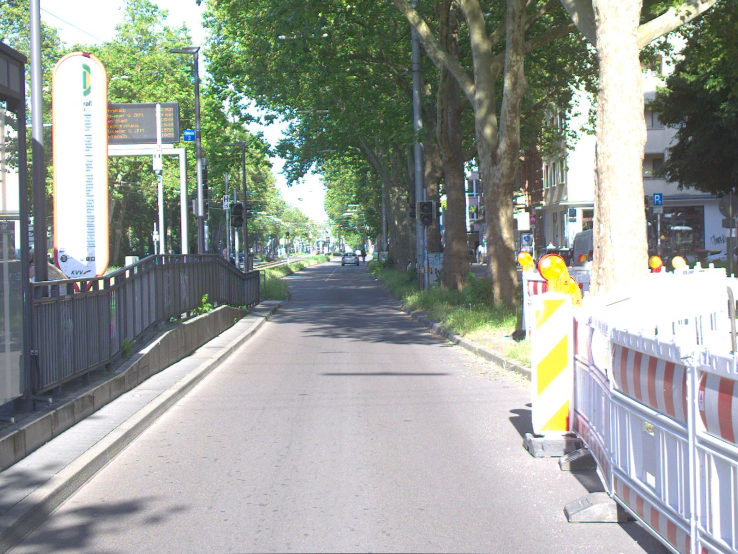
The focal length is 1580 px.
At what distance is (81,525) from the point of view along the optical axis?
8.88 metres

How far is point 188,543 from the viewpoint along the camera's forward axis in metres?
8.37

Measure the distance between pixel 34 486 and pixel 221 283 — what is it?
1780cm

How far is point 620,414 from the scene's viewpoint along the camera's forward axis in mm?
9443

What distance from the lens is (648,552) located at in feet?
26.6

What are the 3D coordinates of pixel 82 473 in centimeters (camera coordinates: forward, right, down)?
(1024, -186, 126)

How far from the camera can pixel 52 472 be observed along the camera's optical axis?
10367 mm

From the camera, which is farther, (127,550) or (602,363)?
(602,363)

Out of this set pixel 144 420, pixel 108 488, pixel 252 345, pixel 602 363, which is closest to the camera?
pixel 108 488

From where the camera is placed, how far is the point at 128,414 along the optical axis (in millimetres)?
13801

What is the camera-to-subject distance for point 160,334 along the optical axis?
19.3 metres

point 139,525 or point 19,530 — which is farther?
point 139,525

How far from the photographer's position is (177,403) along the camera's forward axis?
15.2 m

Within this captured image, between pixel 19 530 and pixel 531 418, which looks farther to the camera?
pixel 531 418

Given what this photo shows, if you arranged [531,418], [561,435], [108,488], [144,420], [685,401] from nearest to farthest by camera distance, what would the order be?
1. [685,401]
2. [108,488]
3. [561,435]
4. [144,420]
5. [531,418]

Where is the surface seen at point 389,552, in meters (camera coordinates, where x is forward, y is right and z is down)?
(8.09, 0.10, 1.40)

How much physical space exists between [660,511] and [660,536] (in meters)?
0.13

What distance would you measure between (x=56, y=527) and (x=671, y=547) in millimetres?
3373

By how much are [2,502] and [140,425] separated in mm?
3886

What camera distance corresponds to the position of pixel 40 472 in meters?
10.3

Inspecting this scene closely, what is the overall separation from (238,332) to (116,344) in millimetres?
12477

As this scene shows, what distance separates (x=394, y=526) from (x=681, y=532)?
2.06 m

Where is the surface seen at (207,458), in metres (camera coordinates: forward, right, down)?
(11.75, -1.20, 1.34)
